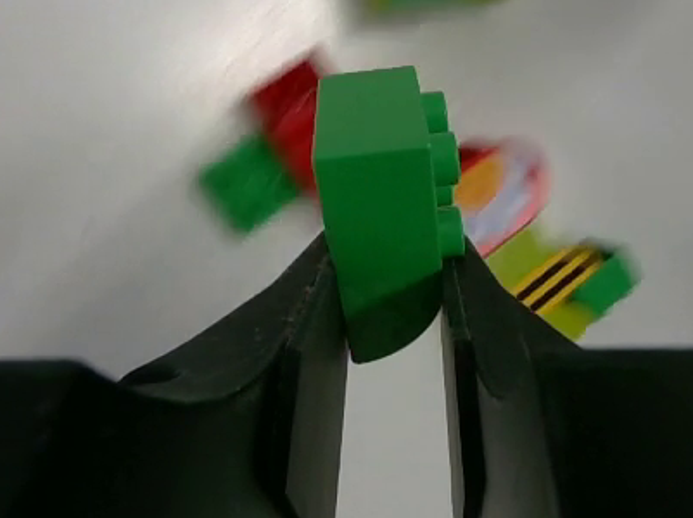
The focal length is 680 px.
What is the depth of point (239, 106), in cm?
27.6
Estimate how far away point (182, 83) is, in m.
0.267
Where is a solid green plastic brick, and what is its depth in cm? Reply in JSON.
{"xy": [382, 149], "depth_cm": 10.9}
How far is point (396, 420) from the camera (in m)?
0.306
